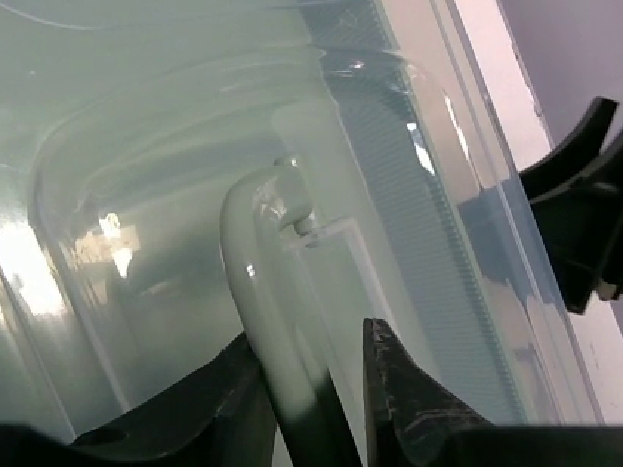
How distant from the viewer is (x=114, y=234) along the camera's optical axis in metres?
0.212

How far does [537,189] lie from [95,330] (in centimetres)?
25.7

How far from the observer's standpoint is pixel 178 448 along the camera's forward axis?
0.067 metres

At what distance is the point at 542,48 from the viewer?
1.961 ft

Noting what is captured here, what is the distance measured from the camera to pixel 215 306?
0.746 feet

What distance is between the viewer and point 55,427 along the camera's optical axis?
0.614 ft

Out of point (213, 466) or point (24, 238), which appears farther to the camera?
point (24, 238)

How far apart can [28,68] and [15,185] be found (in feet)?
0.136

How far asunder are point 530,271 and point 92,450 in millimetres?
267

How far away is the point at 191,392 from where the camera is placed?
9.4 centimetres

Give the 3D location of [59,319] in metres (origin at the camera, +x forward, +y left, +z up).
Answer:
(0.196, 0.084, -0.029)

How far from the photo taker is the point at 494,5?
0.570 meters

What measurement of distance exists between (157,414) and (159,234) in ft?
0.472

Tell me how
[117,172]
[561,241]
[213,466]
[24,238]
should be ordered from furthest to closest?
1. [561,241]
2. [117,172]
3. [24,238]
4. [213,466]

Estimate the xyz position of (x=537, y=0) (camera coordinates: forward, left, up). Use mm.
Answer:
(586, -229, 236)

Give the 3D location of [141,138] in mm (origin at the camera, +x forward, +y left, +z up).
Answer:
(226, 64, 36)

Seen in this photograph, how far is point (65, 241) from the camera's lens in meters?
0.203

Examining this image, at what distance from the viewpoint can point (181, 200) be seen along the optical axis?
22.9 centimetres

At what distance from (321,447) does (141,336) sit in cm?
11.4

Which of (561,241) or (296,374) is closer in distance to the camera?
(296,374)

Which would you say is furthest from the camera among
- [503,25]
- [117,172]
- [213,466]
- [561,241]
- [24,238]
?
[503,25]

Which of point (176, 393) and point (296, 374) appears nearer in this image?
point (176, 393)
